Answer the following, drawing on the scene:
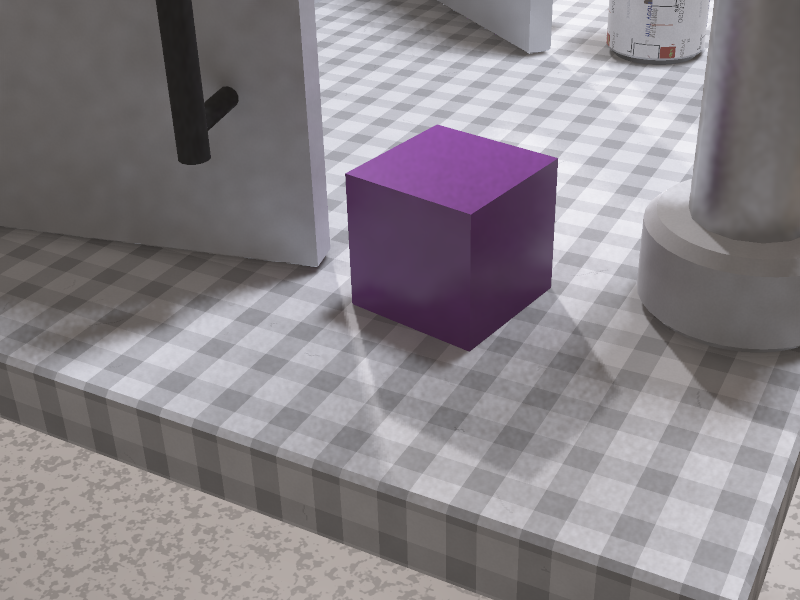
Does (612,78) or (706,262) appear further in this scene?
(612,78)

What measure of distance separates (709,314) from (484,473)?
0.319 feet

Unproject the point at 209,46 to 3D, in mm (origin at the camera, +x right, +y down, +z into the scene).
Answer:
(-65, -87, 379)

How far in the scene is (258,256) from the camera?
419mm

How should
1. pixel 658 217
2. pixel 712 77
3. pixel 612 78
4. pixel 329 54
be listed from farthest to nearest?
pixel 329 54, pixel 612 78, pixel 658 217, pixel 712 77

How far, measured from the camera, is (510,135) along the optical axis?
52.0 cm

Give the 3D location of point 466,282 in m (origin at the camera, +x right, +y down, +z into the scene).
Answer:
(0.021, -0.006, 0.355)

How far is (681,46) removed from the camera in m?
0.59

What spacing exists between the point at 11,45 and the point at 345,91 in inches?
8.12

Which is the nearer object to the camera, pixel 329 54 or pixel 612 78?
pixel 612 78

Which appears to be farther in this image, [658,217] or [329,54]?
[329,54]

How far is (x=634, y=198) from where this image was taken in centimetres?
46.2

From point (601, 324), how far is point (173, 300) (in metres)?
0.15

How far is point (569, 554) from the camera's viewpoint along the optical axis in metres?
0.29

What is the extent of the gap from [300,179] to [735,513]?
0.19 m

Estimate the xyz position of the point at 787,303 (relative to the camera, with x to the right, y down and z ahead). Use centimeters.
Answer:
(12.2, 0.1, 35.0)

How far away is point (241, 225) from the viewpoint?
414 mm

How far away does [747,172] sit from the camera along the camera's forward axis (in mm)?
344

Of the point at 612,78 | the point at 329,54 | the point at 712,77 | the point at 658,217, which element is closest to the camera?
the point at 712,77

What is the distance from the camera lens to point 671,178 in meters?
0.48

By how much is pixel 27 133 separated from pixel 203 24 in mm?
92

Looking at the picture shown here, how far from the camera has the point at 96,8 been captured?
0.38m

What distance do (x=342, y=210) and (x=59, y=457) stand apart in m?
0.97
